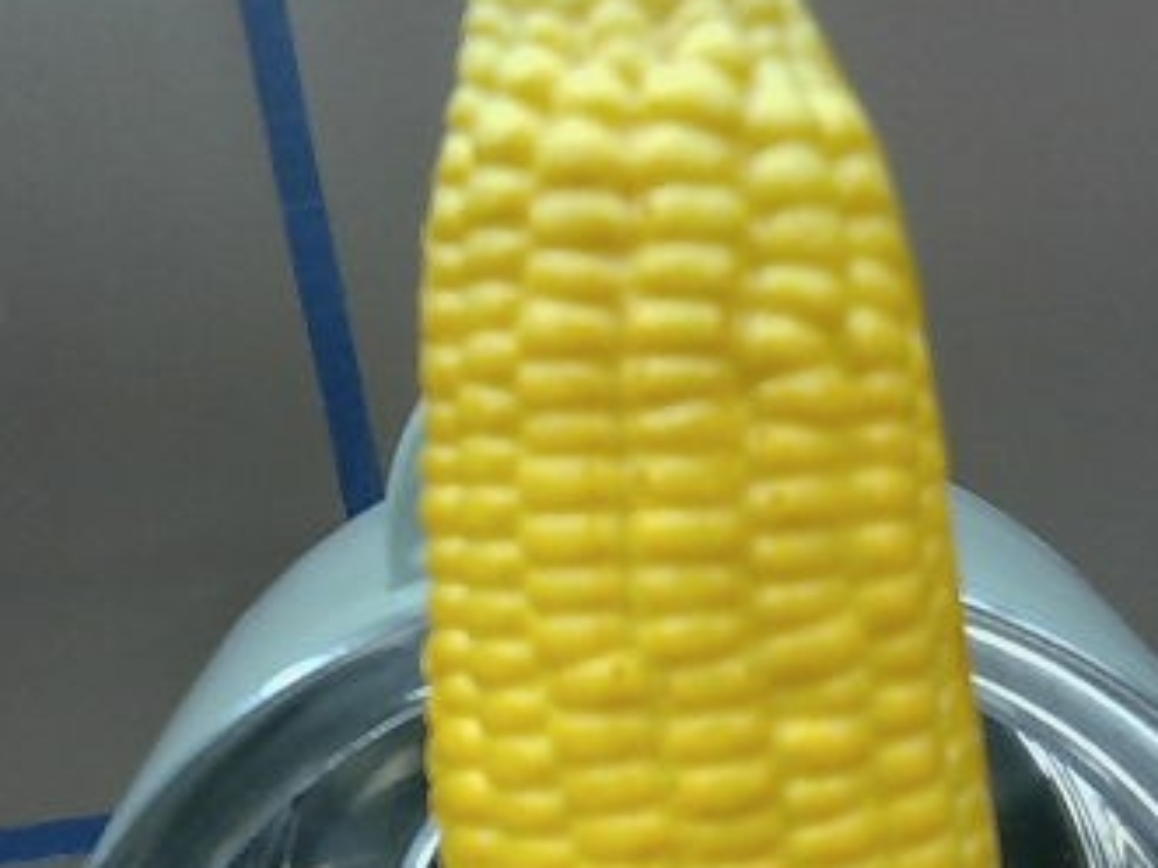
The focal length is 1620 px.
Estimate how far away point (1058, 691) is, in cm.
25.3
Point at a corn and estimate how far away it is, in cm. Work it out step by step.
Location: (715, 796)
Endpoints: (428, 660), (953, 600)
Span in pixels = √((953 − 428)² + (660 − 600)²) = 528 px
True span ≈ 4.2 cm
Distance from the camera = focal length × true span ÷ span in pixels = 1620 × 4.2 ÷ 528 = 12.9 cm
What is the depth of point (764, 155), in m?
0.119
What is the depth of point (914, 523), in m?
0.124
